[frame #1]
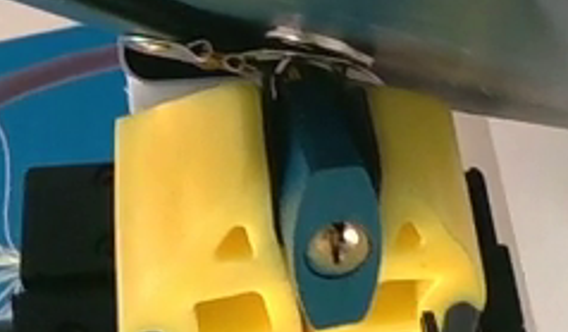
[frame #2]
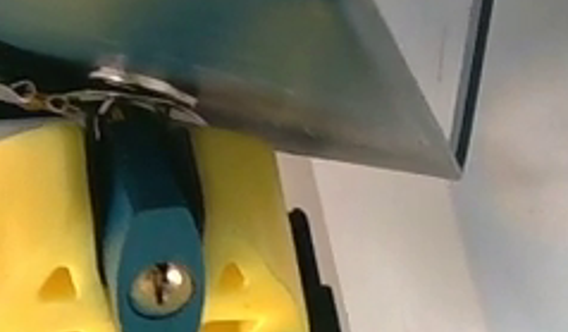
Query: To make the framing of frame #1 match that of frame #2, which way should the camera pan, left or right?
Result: right
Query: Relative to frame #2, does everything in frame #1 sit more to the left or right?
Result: right
